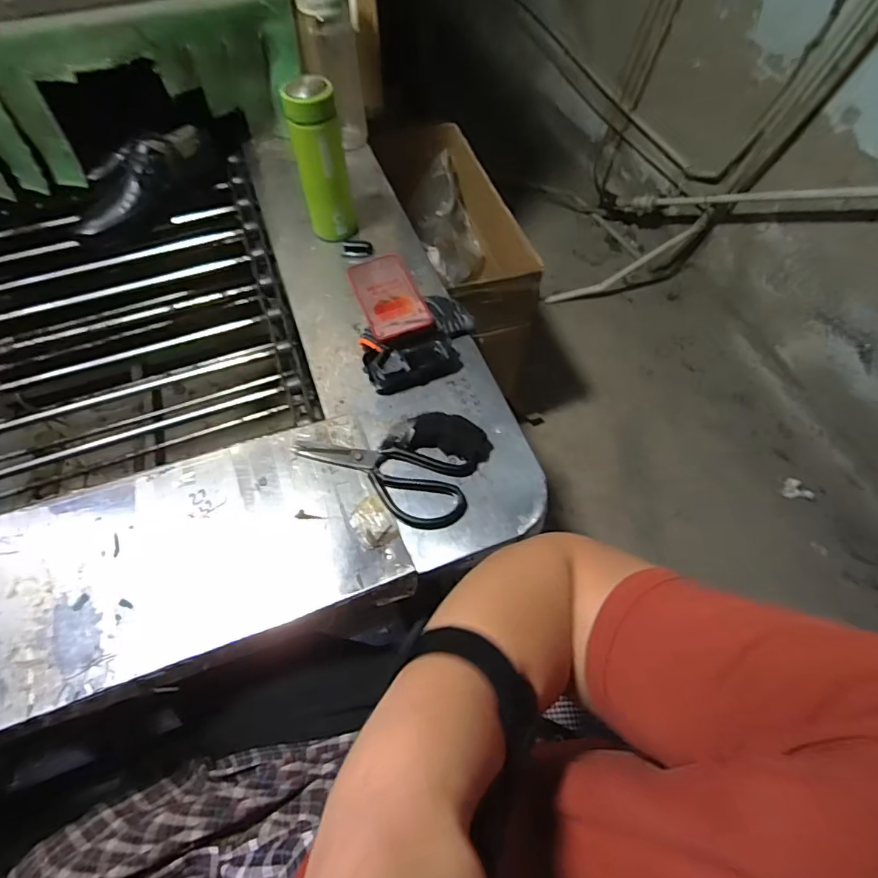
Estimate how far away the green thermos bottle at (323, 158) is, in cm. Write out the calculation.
Opposite edges: (303, 74), (334, 242)
Actual span ≈ 22.6 cm
Span in pixels = √((334 - 303)² + (242 - 74)²) = 171 px
Focal length ≈ 510 px
Distance = focal length · actual span / span in pixels = 510 · 22.6 / 171 = 67.4 cm
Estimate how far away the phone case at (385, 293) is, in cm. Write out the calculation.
Opposite edges: (372, 257), (406, 334)
Actual span ≈ 11.2 cm
Span in pixels = √((406 - 372)² + (334 - 257)²) = 84 px
Distance = focal length · actual span / span in pixels = 510 · 11.2 / 84 = 68.0 cm
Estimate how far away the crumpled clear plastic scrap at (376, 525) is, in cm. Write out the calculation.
Opposite edges: (359, 503), (387, 543)
Actual span ≈ 5.2 cm
Span in pixels = √((387 - 359)² + (543 - 503)²) = 49 px
Distance = focal length · actual span / span in pixels = 510 · 5.2 / 49 = 54.1 cm
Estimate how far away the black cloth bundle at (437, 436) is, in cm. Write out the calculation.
Opposite edges: (391, 428), (493, 446)
Actual span ≈ 11.7 cm
Span in pixels = √((493 - 391)² + (446 - 428)²) = 104 px
Distance = focal length · actual span / span in pixels = 510 · 11.7 / 104 = 57.4 cm
